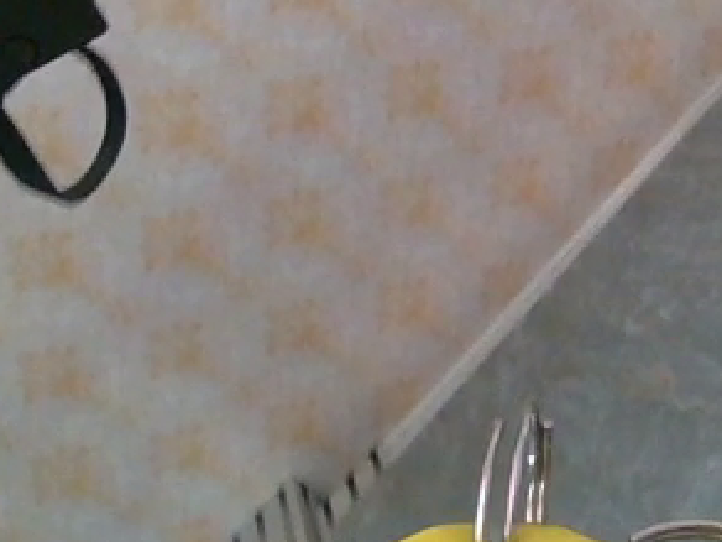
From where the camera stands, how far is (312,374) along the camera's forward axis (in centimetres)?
84.7

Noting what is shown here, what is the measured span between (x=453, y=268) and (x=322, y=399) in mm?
160

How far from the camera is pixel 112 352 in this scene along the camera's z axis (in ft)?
2.638

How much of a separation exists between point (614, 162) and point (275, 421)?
0.368 metres

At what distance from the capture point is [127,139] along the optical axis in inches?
29.14

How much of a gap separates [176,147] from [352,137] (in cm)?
13.2

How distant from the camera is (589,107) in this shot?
79.5cm

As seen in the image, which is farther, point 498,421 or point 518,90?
point 518,90

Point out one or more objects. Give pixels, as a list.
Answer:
- keyring (515, 486)

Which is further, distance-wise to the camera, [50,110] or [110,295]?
[110,295]

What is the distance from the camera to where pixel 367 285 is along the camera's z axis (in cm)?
82.3

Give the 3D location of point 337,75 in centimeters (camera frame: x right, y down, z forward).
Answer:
(-1.7, -15.1, 74.9)

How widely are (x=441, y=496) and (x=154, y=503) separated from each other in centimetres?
28.5

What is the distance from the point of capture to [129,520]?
0.868m

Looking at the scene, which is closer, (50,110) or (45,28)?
(45,28)

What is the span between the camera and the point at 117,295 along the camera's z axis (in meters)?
0.785

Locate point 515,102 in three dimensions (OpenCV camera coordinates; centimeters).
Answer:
(12.8, -13.9, 78.4)

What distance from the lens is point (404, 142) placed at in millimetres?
780
